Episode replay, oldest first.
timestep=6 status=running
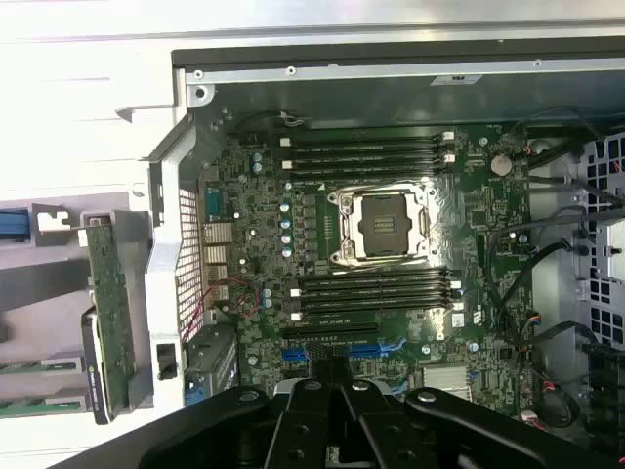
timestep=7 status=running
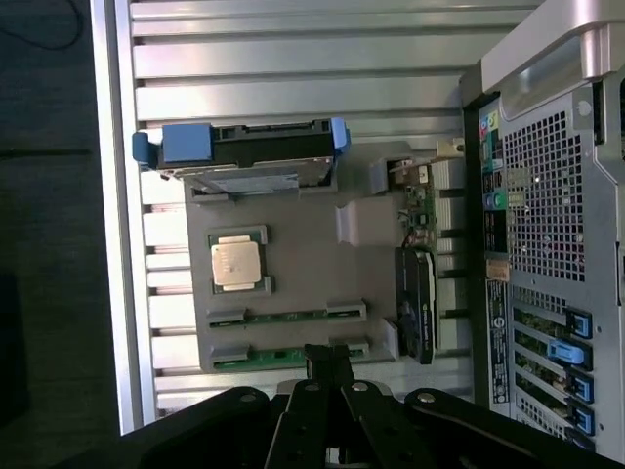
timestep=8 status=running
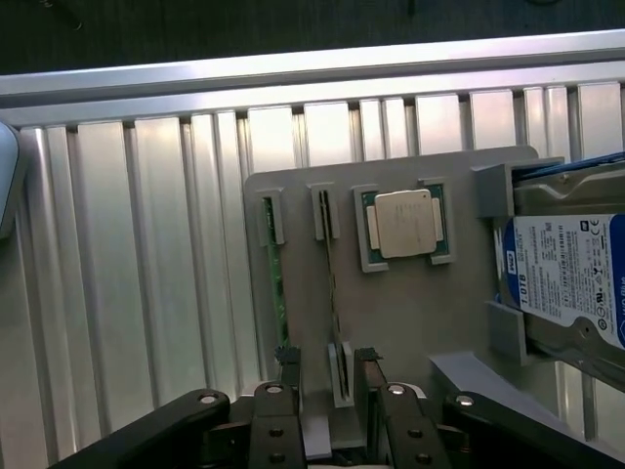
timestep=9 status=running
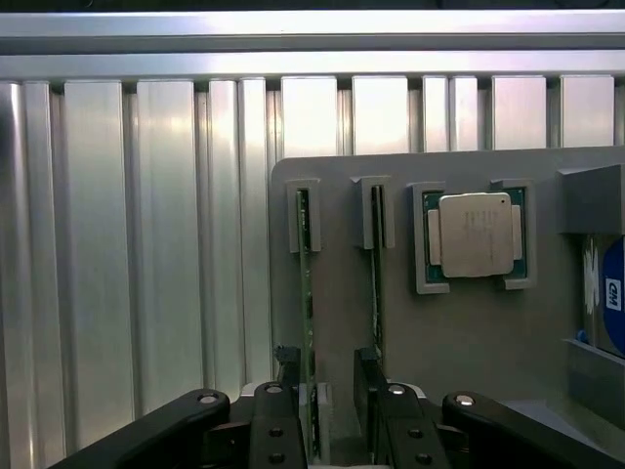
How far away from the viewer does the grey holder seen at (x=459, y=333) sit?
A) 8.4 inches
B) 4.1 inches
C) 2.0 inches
A) 8.4 inches

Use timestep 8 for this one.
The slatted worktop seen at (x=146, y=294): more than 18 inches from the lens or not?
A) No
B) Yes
A) No

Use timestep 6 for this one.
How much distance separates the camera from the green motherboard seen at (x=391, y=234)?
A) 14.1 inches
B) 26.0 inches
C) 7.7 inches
A) 14.1 inches

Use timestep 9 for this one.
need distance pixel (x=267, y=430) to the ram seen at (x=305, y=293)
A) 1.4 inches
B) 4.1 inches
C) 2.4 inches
B) 4.1 inches

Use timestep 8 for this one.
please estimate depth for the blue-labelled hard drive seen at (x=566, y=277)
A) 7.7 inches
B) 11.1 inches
A) 7.7 inches

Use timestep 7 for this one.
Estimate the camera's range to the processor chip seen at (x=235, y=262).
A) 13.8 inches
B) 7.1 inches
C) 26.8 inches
A) 13.8 inches

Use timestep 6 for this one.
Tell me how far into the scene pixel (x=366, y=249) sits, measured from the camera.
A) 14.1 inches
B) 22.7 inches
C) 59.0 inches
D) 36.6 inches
A) 14.1 inches

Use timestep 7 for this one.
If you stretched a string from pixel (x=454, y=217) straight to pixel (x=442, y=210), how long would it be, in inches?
0.5 inches.

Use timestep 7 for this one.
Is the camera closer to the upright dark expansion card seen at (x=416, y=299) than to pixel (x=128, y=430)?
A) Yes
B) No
A) Yes

